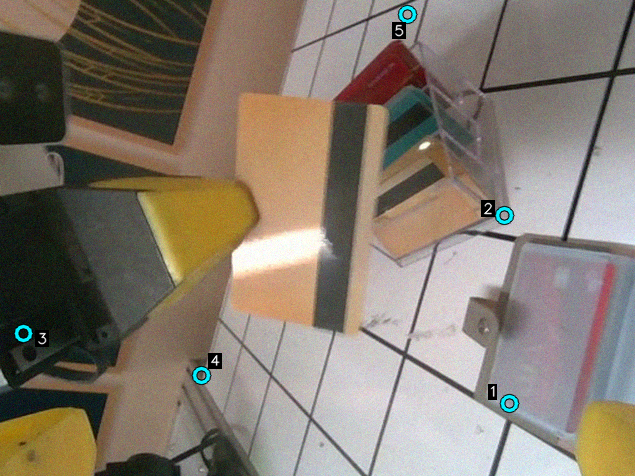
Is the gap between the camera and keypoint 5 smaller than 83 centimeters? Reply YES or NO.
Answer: YES.
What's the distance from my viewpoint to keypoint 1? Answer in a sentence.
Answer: The depth is 26.9 centimeters.
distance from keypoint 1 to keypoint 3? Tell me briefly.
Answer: About 23.9 centimeters, straight-line.
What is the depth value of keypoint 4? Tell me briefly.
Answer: Roughly 74.1 centimeters.
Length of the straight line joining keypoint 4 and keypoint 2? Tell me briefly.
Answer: approx 56.7 centimeters
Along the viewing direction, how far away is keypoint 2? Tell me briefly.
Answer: 31.0 centimeters from the camera.
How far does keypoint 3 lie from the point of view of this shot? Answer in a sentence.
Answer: It's roughly 17.8 centimeters from the lens.
